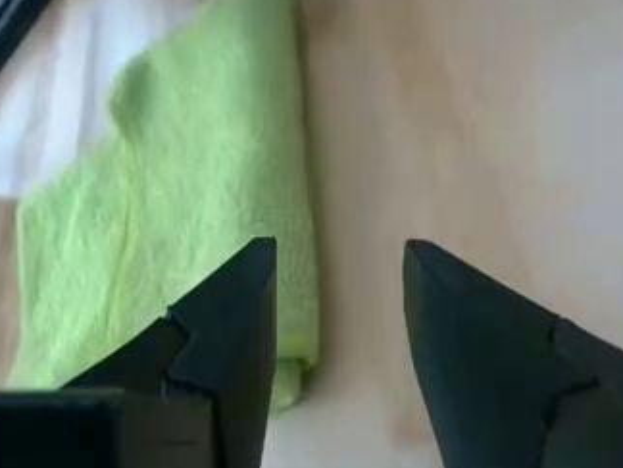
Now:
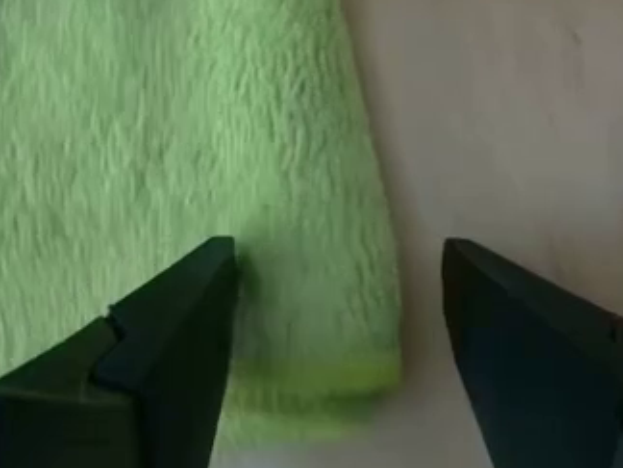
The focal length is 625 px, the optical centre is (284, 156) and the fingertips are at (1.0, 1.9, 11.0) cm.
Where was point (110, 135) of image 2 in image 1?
[184, 232]
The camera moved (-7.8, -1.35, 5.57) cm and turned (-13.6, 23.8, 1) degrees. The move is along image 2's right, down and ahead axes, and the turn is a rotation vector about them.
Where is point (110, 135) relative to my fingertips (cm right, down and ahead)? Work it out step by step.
Same point in image 1: (184, 232)
Lens distortion: small
Without the rotation = (184, 232) rotated by (13.6, -23.8, -1) degrees = (-121, 85)
Parallax in x = -121 - 110 = -231 px
Pixels from centre = -121 - 284 = -405 px
Depth = (focal length * move right - pixels from centre * move ahead) / parallax = (625 * (-7.8) - (-405) * 5.57) / (-231) = (-4875 - (-2255.85)) / (-231) = -2619.15 / (-231) = 11.3 cm
Right of the camera = (x - centre x) * depth / focal length = (110 - 284) * 11.3 / 625 = -3.1 cm
Down from the camera = (y - centre y) * depth / focal length = (135 - 156) * 11.3 / 625 = -0.4 cm
From the fingertips = (right, down, depth) - fingertips = (-3.1, -0.4, 11.3) - (1.0, 1.9, 11.0) = (-4.1, -2.3, 0.3) cm
If I closed now, would that point be between the fingertips? no
